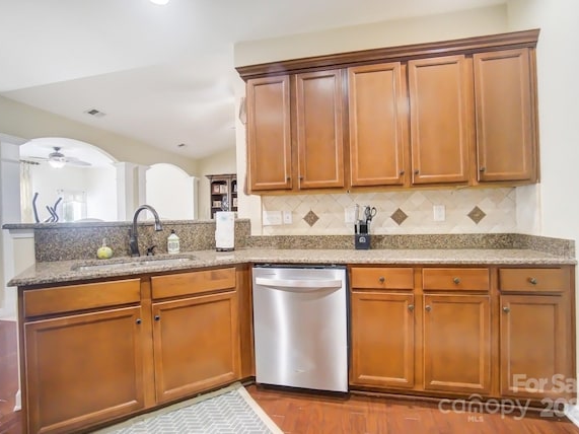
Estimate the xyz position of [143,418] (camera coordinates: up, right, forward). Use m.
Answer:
(-1.17, -0.85, 1.85)

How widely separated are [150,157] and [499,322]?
6225mm

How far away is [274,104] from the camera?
2.38 meters

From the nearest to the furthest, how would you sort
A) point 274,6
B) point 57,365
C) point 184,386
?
1. point 57,365
2. point 184,386
3. point 274,6

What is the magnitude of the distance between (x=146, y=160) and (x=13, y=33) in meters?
3.55

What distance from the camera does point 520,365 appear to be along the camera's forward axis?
5.84ft

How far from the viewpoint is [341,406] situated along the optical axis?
1.94 metres

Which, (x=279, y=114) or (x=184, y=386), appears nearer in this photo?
(x=184, y=386)

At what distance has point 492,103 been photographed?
2.07m

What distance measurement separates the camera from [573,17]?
1.68m

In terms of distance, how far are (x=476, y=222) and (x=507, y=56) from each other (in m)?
1.13

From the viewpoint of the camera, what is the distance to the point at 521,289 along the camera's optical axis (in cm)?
178

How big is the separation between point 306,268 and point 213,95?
11.6 ft

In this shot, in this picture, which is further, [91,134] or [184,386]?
[91,134]

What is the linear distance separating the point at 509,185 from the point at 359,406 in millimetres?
1730

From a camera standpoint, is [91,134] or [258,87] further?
[91,134]

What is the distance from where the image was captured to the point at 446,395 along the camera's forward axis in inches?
74.5

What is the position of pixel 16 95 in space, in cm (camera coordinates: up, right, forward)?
(149, -336, 394)

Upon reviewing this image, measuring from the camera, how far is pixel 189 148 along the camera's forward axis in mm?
7112

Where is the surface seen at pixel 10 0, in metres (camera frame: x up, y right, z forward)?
(1.56, -2.01, 2.30)

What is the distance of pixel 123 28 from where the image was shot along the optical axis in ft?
8.32

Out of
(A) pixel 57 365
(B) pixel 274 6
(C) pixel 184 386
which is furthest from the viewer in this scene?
(B) pixel 274 6

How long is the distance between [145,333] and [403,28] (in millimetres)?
2810
